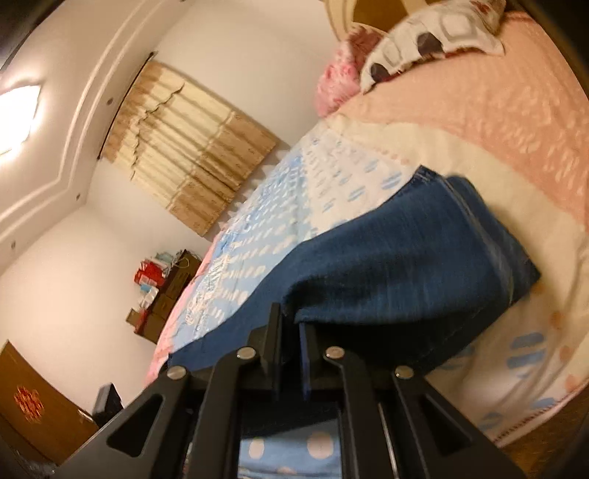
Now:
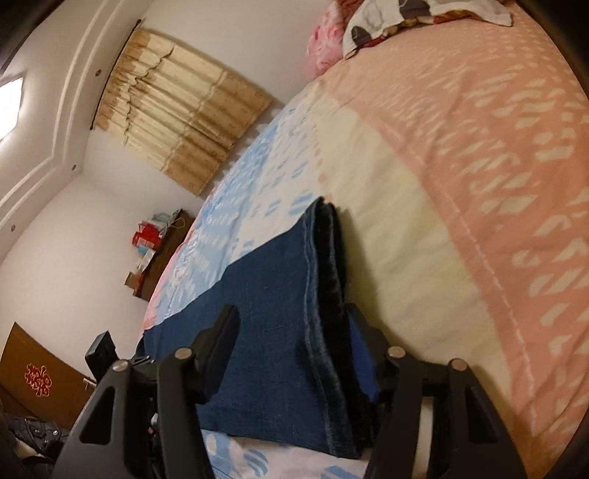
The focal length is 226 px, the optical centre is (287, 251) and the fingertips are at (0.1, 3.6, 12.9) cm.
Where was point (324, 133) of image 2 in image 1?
[380, 142]
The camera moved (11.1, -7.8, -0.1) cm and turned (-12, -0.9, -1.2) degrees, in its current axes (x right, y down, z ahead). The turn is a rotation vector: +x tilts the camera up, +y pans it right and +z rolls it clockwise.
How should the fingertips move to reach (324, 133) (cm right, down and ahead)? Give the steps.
In image 1: (380, 142)
Lens distortion: too large to triangulate
Depth by eye ≈ 27.8 cm
Right of the camera ≈ 5.0 cm
Down from the camera ≈ -16.3 cm
From the fingertips = (right, down, depth) − fingertips = (5.0, -16.3, 27.8) − (0.1, 3.6, 12.9) = (4.9, -19.9, 14.9) cm
Between the fingers? no
